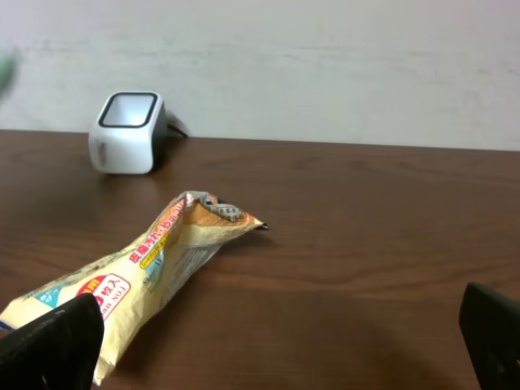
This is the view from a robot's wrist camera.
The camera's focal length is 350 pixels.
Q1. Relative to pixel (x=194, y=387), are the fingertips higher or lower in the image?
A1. Higher.

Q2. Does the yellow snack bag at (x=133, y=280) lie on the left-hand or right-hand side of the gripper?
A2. Left.

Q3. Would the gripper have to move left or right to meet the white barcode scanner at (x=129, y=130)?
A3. Left.

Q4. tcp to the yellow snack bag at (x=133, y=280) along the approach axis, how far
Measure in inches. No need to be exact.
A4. 5 in.

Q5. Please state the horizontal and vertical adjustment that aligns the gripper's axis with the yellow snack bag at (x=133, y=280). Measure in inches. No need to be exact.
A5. Left 4 in, then down 3 in.

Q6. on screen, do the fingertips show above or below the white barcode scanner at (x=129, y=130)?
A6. Below.

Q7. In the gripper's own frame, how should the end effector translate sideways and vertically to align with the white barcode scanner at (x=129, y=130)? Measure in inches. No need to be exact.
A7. Left 8 in, then down 2 in.

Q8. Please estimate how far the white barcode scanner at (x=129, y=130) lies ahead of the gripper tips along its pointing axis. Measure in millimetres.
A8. 393 mm.

